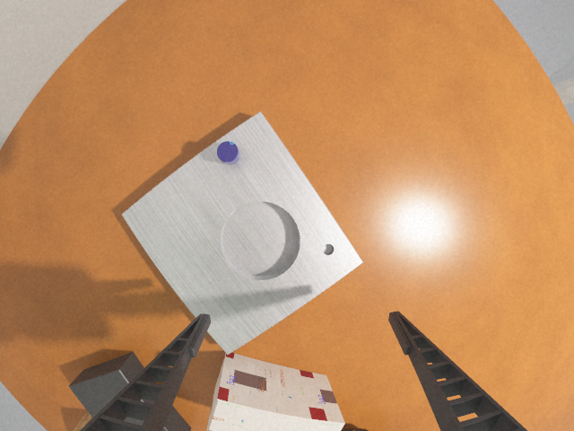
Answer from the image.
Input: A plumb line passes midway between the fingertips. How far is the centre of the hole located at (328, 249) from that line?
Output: 3.4 cm
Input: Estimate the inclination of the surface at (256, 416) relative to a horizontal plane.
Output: 0 degrees
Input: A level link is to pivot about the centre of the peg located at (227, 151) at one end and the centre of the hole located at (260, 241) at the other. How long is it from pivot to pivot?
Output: 5.2 cm
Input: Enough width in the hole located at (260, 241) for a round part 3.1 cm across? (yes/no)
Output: Yes
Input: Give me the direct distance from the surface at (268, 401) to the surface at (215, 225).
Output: 10.6 cm
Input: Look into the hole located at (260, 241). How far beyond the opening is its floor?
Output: 1.0 cm
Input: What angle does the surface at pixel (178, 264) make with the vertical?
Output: 90 degrees
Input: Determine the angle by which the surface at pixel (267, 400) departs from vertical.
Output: 0 degrees
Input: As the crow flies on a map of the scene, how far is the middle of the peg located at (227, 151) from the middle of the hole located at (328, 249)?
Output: 7.9 cm
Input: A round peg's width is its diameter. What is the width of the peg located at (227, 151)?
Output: 1.1 cm
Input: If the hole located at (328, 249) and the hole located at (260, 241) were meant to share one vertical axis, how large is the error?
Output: 4.0 cm
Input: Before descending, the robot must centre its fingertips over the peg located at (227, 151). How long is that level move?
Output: 8.8 cm
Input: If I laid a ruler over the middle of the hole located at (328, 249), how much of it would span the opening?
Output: 0.7 cm
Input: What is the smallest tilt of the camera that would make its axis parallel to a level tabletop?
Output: 84 degrees
